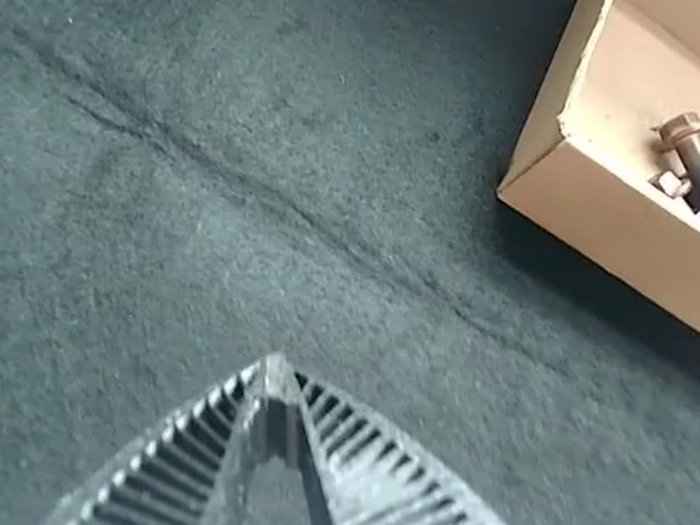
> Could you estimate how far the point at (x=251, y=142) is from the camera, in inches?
I'd say 7.6 inches.
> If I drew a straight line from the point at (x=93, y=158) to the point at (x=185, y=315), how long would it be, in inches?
They're about 1.9 inches apart.
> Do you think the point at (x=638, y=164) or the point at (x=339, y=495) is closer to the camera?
That would be the point at (x=339, y=495).
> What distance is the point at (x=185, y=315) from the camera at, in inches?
The camera is 6.5 inches from the point at (x=185, y=315).
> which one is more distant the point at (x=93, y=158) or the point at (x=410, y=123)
The point at (x=410, y=123).
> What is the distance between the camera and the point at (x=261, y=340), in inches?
Close to 6.7 inches.
